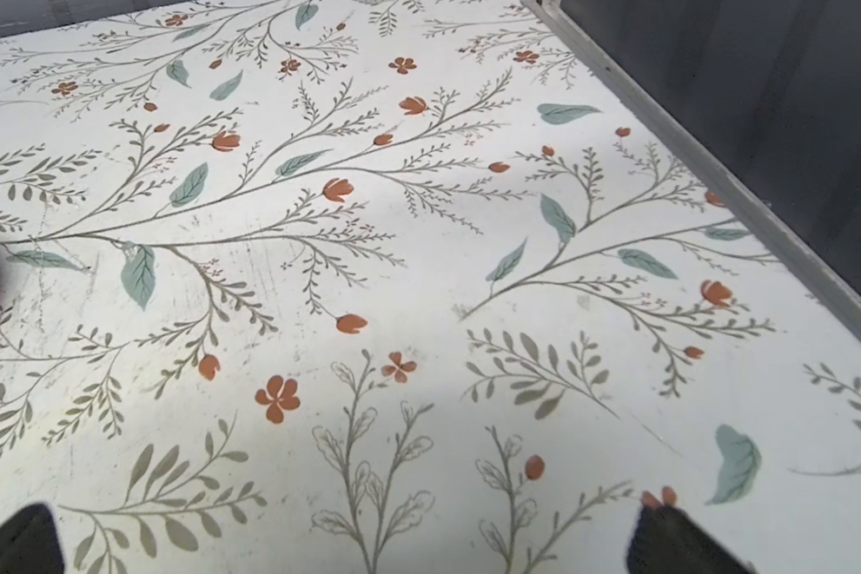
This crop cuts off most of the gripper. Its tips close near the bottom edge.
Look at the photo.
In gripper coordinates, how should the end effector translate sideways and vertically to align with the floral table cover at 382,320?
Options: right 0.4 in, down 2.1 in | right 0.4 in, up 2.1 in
right 0.4 in, down 2.1 in
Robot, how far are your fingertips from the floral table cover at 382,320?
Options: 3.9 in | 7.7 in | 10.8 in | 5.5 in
5.5 in
